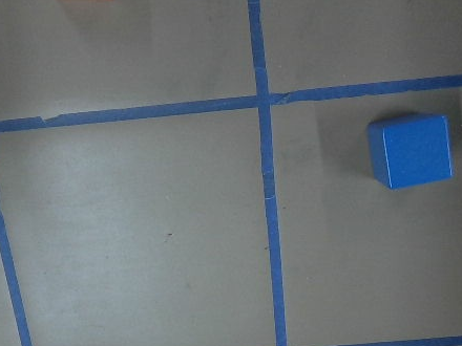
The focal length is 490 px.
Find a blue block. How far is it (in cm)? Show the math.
Position in the image: (411, 154)
Opposite edges: (370, 157), (448, 144)
Size in the image = sqrt((448 - 370)^2 + (157 - 144)^2) = 79 px
Physical size ≈ 6.2 cm
Distance from the camera = focal length * physical size / size in the image = 490 * 6.2 / 79 = 38.5 cm
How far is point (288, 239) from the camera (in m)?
0.445
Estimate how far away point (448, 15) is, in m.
0.396
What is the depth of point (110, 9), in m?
0.399
